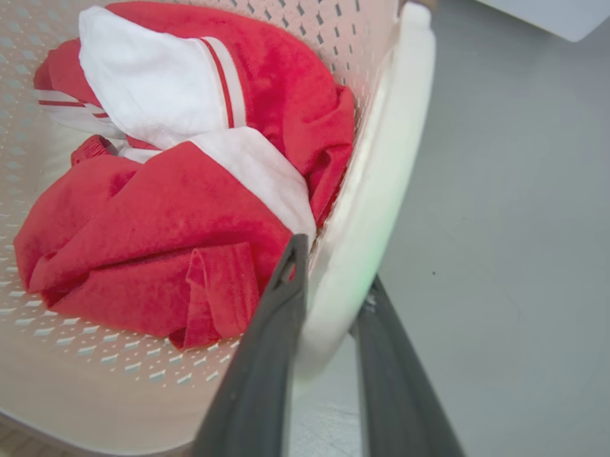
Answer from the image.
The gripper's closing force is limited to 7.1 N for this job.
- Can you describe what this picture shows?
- A dark gripper is at the rim of a pale perforated basket holding red and white clothing, with a plain grey surface beside it.
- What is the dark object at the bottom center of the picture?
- Gripper fingers
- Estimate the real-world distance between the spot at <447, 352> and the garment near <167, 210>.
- Roughly 0.259 m
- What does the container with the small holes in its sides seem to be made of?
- Plastic
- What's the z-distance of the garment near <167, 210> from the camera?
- Roughly 0.193 m
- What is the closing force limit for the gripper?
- 7.1 N
